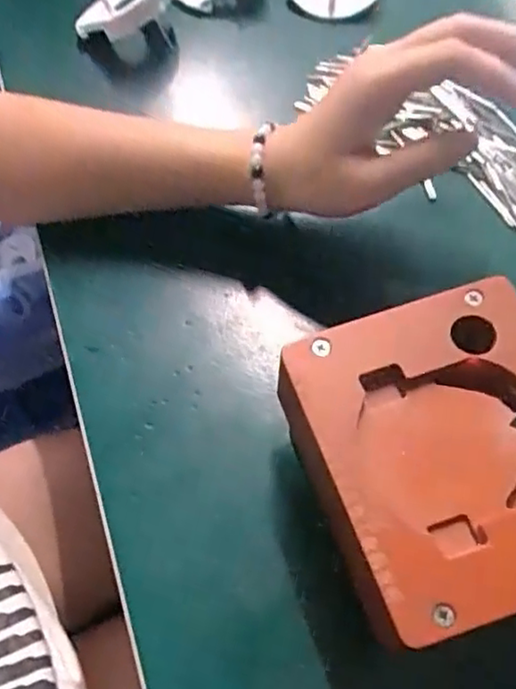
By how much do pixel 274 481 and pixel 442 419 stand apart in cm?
9.0

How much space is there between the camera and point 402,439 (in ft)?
0.82

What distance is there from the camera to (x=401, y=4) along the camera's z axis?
2.004ft

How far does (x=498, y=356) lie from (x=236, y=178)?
0.504ft

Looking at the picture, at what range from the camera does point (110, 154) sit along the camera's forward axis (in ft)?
1.18

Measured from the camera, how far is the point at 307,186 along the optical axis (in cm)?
31.3

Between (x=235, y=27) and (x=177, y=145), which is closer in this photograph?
(x=177, y=145)

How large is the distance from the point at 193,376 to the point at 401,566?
15.1 centimetres

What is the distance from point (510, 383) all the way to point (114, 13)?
340mm

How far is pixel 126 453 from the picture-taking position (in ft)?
1.03

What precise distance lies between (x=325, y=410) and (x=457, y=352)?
0.06 m

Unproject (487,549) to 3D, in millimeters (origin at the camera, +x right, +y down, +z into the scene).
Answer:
(79, 71, 229)

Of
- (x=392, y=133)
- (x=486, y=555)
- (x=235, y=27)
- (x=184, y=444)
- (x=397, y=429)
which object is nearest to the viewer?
(x=486, y=555)

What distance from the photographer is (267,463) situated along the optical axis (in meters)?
0.31

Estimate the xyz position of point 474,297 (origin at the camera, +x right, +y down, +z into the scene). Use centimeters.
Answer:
(8.7, -1.8, 27.3)

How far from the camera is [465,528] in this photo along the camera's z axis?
0.768ft

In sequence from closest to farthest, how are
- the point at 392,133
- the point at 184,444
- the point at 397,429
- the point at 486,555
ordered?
1. the point at 486,555
2. the point at 397,429
3. the point at 184,444
4. the point at 392,133

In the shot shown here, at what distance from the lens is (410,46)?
11.60 inches

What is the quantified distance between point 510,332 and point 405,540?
3.67 inches

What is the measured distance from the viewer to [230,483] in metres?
0.31

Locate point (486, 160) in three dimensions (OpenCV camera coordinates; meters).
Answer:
(0.131, -0.106, 0.398)

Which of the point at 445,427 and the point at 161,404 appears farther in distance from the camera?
the point at 161,404

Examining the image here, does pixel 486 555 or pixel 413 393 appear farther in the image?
pixel 413 393
